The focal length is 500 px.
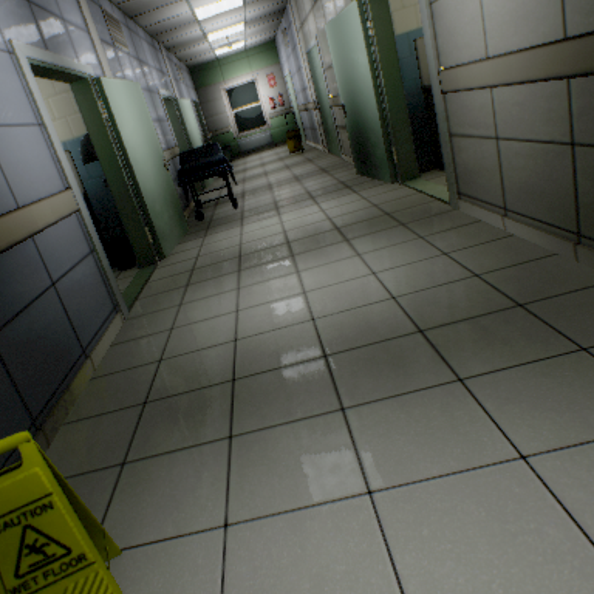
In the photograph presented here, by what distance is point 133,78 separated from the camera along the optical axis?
7074mm

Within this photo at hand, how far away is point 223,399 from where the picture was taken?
8.03 ft

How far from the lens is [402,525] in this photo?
1532 millimetres

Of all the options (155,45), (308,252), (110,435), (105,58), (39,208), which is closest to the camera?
(110,435)

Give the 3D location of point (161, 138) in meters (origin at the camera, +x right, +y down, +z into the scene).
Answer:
(-2.27, -2.62, 7.98)

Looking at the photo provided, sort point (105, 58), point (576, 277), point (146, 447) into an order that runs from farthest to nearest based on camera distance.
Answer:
1. point (105, 58)
2. point (576, 277)
3. point (146, 447)

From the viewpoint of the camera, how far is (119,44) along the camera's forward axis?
22.0 ft

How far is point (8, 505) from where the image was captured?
131 cm

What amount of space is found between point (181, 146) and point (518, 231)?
8803mm

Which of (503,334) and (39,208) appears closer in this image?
(503,334)

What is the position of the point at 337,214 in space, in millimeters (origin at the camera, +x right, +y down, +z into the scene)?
(419, -909, 5510)

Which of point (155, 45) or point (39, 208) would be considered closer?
point (39, 208)

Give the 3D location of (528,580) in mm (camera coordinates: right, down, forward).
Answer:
(565, 706, 1302)

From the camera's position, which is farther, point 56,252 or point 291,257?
point 291,257

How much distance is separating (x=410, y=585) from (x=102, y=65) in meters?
5.86

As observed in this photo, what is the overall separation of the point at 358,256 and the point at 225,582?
2874 mm

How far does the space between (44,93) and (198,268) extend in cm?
283

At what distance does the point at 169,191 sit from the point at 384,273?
3900 millimetres

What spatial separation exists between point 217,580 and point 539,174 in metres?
2.78

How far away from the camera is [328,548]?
1508mm

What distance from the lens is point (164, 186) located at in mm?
6248

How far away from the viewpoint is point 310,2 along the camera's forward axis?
855cm

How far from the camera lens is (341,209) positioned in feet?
18.6
